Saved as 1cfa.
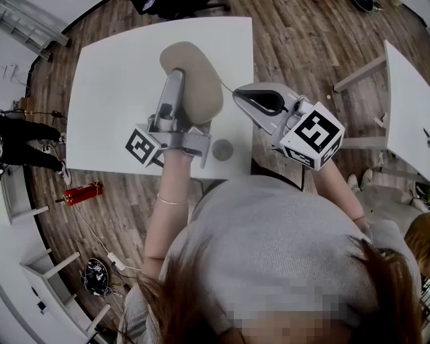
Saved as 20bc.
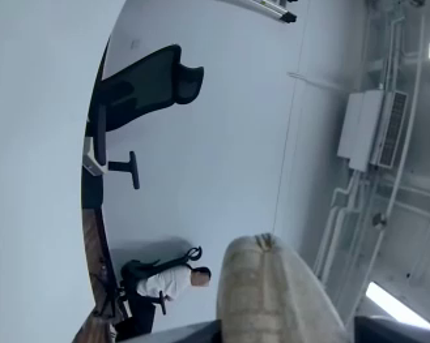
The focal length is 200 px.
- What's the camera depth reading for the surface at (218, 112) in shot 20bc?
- Estimated at 6.9 feet.
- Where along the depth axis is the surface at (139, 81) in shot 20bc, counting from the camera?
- I'd estimate 3.5 feet.
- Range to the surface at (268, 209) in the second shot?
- Estimated at 7.6 feet.
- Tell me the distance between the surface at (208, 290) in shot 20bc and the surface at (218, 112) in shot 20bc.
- I'd say 6.9 feet.
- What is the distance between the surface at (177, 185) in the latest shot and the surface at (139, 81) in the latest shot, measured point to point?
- Estimated: 4.0 feet.
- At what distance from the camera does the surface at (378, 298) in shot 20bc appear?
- The surface at (378, 298) in shot 20bc sits about 4.1 feet away.
